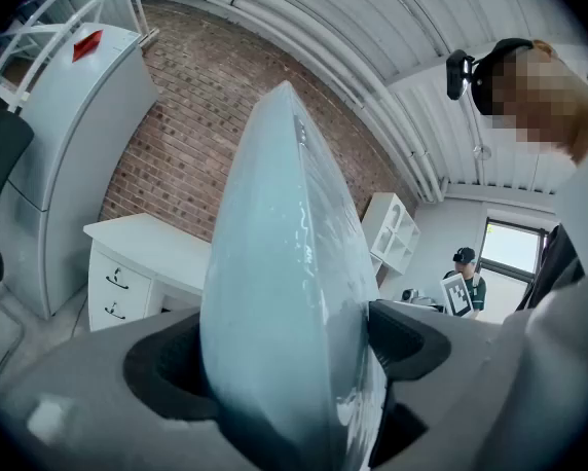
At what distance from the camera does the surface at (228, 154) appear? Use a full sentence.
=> From the viewpoint of this photo, the surface at (228, 154) is 97.4 cm away.
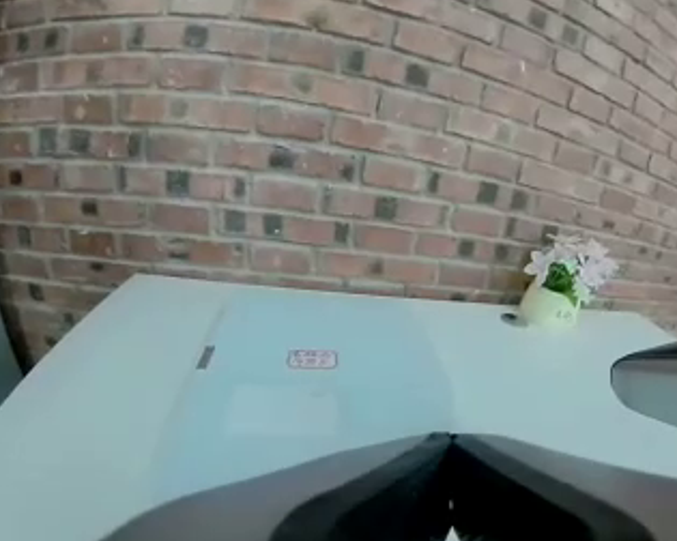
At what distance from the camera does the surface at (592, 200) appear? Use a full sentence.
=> From the viewpoint of this photo, the surface at (592, 200) is 55.9 cm away.
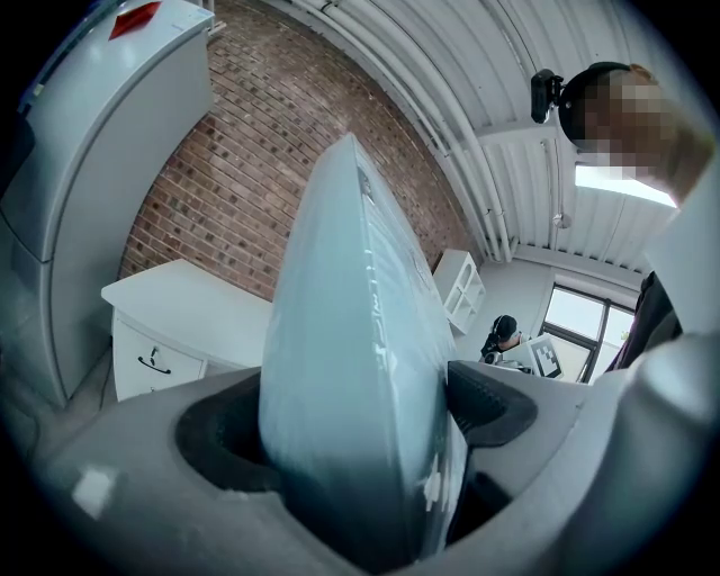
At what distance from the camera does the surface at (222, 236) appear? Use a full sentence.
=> From the viewpoint of this photo, the surface at (222, 236) is 71.4 cm away.
